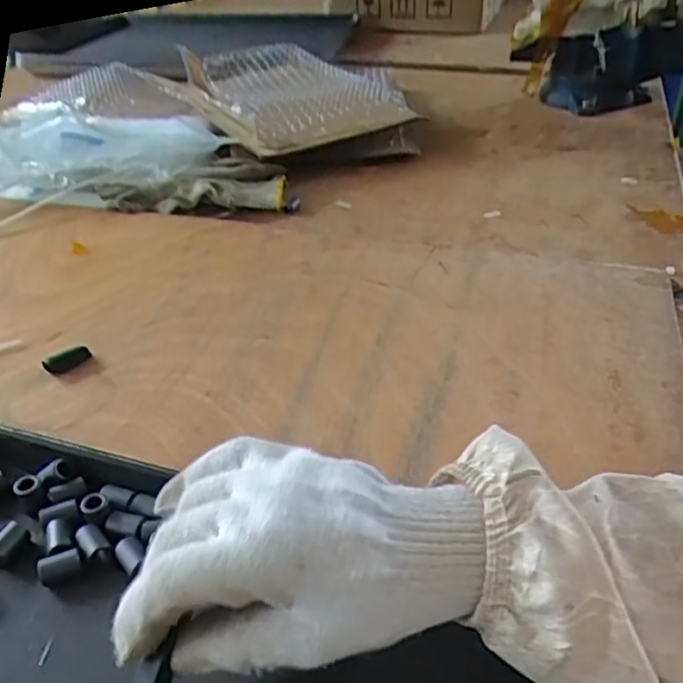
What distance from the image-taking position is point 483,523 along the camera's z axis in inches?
10.28

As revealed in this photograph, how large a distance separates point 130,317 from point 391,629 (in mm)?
373

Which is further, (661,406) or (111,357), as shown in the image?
(111,357)

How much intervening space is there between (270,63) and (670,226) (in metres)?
0.690

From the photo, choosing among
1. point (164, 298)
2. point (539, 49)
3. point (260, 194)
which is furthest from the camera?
point (539, 49)

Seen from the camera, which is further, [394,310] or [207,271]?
[207,271]

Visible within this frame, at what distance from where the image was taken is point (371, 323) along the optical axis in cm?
51.4

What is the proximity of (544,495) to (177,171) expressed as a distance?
2.076 ft

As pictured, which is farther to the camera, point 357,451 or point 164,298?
point 164,298

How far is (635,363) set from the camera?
0.466 meters

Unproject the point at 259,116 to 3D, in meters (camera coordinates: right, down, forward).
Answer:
(-0.107, -0.292, 0.848)

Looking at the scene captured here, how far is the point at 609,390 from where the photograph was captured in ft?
1.448

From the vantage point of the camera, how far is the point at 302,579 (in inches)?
9.46

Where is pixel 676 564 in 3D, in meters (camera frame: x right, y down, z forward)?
(0.141, 0.094, 0.275)

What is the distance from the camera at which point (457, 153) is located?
2.939ft

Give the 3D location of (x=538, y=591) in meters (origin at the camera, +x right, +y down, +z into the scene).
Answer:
(0.074, 0.093, 0.244)

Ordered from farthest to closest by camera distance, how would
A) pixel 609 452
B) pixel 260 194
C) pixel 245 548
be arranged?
pixel 260 194, pixel 609 452, pixel 245 548

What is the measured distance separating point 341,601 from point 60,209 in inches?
24.53

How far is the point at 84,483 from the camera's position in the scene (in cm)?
38.1

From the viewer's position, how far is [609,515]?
28.2 cm

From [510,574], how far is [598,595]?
0.032 m

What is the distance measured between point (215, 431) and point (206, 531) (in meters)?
0.177

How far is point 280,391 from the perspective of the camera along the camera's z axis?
0.459 m
